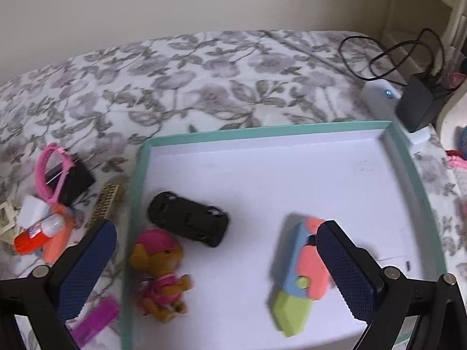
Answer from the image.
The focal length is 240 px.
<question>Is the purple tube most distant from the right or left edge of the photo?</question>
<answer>right</answer>
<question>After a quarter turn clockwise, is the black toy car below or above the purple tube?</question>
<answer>below</answer>
